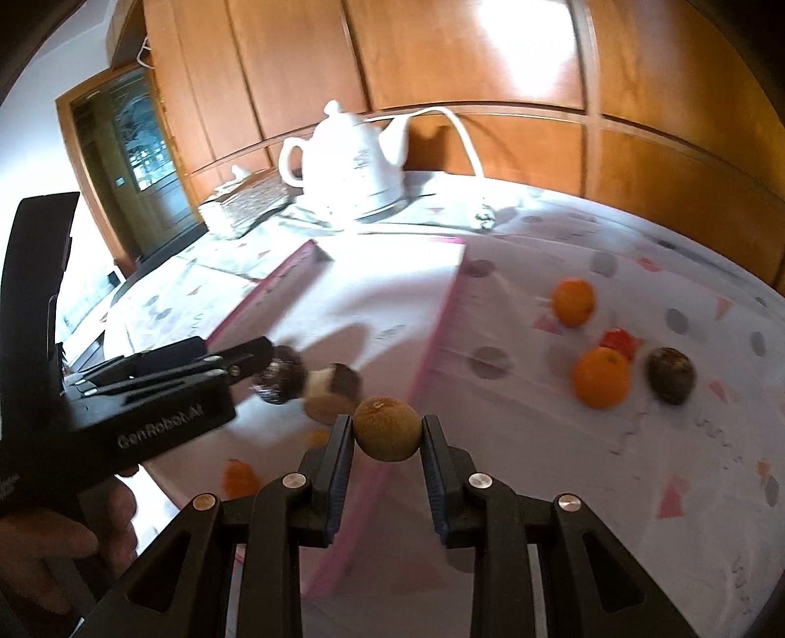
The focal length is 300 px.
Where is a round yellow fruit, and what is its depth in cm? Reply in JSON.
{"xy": [388, 428], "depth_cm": 10.8}
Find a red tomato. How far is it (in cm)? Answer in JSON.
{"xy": [617, 339], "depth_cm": 17.2}
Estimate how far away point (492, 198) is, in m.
0.40
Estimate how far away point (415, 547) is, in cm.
12.6
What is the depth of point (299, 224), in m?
0.48
